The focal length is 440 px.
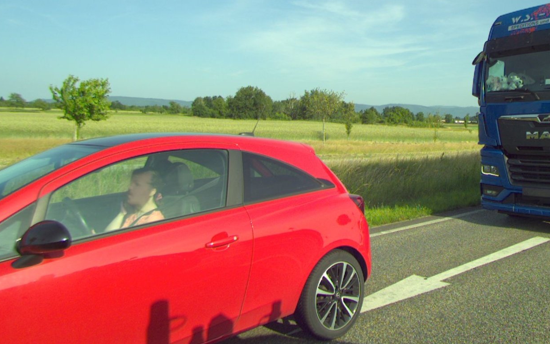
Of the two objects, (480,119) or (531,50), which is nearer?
(480,119)

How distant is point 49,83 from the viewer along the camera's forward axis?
25.2 metres

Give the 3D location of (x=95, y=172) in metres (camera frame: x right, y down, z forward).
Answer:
(-0.89, -0.01, 2.33)

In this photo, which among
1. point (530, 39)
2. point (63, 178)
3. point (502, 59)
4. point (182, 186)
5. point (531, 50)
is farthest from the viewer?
point (531, 50)

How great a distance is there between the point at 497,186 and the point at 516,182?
15.3 inches

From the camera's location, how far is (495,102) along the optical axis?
7192mm

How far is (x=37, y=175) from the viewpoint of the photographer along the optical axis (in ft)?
7.27

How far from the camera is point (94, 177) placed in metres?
2.40

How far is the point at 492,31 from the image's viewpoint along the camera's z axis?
742cm

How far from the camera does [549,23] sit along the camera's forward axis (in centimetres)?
657

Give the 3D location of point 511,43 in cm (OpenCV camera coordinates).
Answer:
(402, -209, 703)

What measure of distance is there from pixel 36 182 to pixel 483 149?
7102 millimetres

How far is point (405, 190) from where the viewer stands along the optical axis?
36.8ft

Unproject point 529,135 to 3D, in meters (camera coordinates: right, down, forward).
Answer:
(4.08, -0.55, 6.72)

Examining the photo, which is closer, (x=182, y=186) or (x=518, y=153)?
(x=182, y=186)

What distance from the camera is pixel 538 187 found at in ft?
22.0

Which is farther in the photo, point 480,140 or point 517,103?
point 480,140

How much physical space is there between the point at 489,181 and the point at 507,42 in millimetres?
2338

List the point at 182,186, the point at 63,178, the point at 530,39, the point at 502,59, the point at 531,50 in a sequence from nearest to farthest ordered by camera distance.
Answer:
1. the point at 63,178
2. the point at 182,186
3. the point at 530,39
4. the point at 502,59
5. the point at 531,50

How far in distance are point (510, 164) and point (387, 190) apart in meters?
4.23

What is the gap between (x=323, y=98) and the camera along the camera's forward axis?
31870mm

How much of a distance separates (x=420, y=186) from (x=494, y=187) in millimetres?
4127

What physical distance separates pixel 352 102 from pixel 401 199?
38954 millimetres
